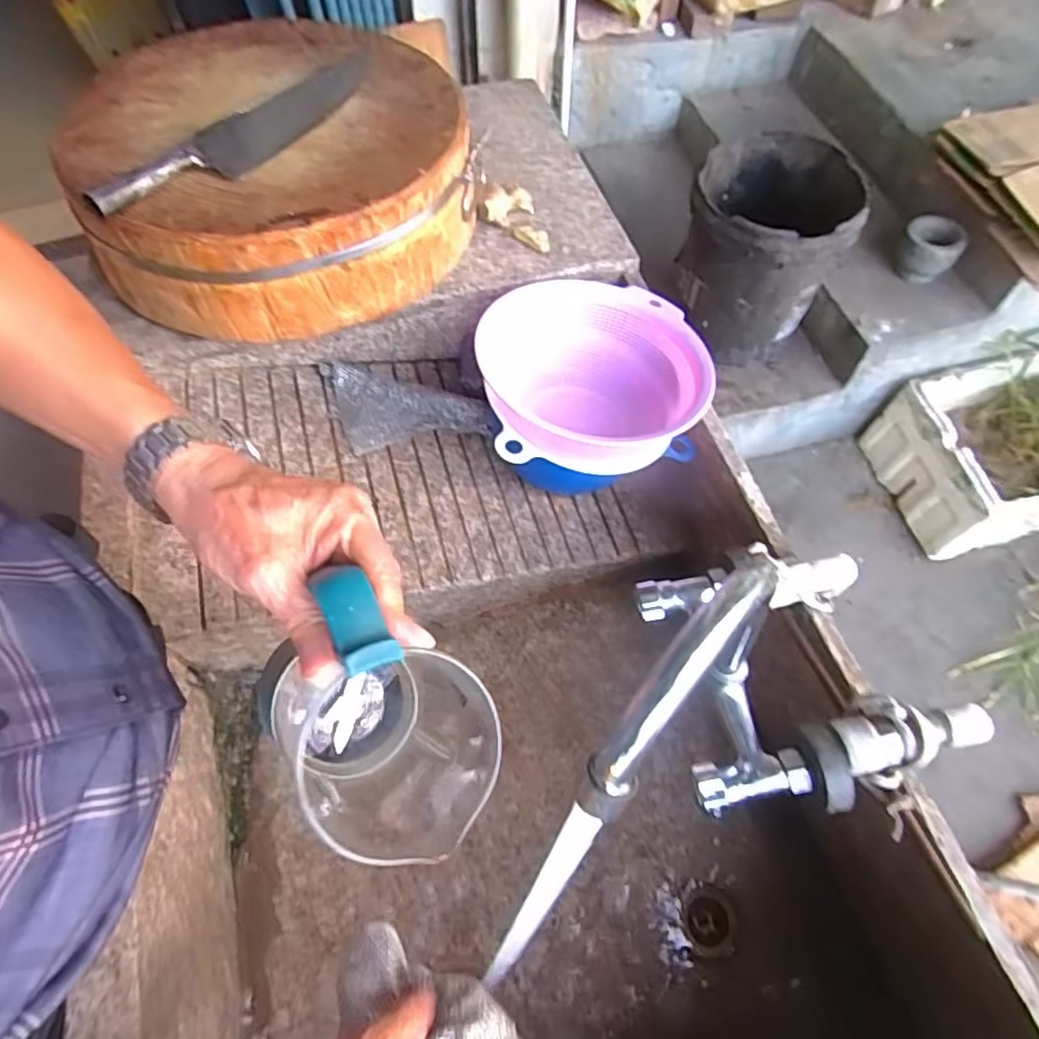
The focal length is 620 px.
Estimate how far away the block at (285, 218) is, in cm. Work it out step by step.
Edges: (54, 170), (477, 170)
Physical span ≈ 44.6 cm
Span in pixels = 477 − 54 = 423 px
Depth = focal length × physical span ÷ span in pixels = 620 × 44.6 ÷ 423 = 65.4 cm
